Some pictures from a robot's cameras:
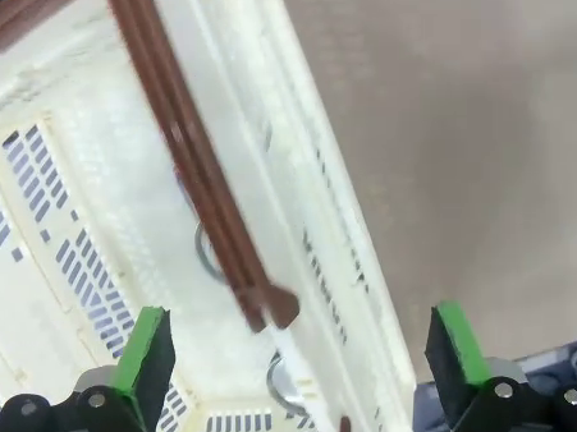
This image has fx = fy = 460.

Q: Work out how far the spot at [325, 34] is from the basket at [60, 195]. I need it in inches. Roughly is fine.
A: 11 inches.
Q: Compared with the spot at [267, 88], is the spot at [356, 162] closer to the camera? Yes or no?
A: No.
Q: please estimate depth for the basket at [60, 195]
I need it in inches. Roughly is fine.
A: 15 inches.
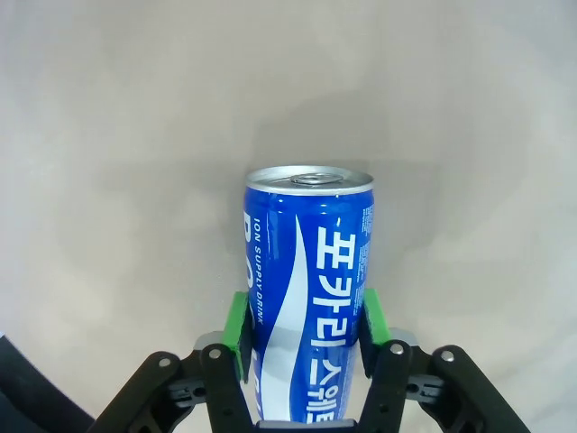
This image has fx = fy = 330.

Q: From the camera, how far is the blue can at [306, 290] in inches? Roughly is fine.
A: 4 inches.
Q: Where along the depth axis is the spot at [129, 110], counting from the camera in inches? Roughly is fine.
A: 6 inches.
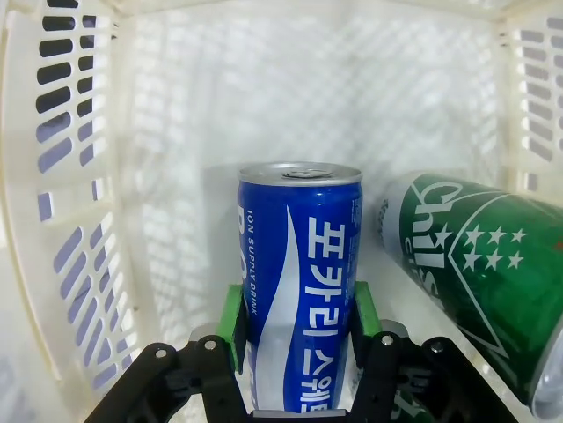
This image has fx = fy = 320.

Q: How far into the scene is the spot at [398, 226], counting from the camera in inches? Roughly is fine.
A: 5 inches.
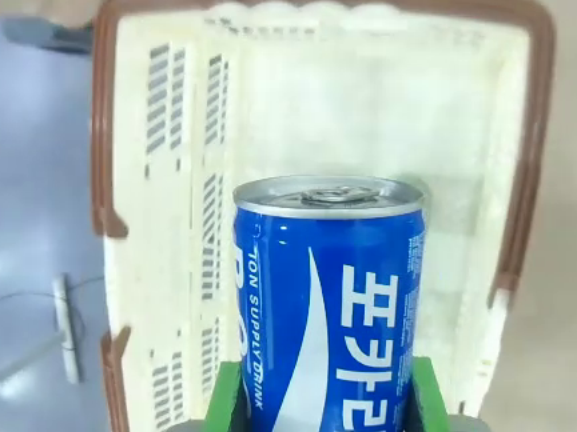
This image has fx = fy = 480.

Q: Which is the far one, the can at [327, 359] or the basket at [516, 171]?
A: The basket.
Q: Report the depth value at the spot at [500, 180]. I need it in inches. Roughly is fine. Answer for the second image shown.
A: 6 inches.
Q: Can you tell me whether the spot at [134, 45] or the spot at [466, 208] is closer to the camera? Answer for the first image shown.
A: The spot at [134, 45].
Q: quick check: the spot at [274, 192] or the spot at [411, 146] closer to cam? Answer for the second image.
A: The spot at [274, 192].
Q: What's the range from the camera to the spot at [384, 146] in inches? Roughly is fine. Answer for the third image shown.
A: 6 inches.
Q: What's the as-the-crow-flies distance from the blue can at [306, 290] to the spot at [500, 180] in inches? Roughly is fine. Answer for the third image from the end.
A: 5 inches.
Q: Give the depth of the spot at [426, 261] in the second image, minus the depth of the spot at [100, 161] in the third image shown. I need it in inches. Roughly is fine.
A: 1 inch.
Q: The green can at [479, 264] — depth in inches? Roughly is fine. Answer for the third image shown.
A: 3 inches.
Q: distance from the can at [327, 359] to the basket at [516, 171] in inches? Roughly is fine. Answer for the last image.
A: 6 inches.
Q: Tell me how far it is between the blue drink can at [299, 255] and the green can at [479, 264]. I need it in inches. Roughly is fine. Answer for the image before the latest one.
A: 2 inches.
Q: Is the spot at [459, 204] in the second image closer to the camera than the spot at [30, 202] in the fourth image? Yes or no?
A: Yes.
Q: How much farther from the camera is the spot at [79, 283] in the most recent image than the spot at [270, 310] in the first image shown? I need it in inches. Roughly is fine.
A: 62 inches.
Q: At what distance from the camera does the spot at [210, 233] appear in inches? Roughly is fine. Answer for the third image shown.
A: 7 inches.
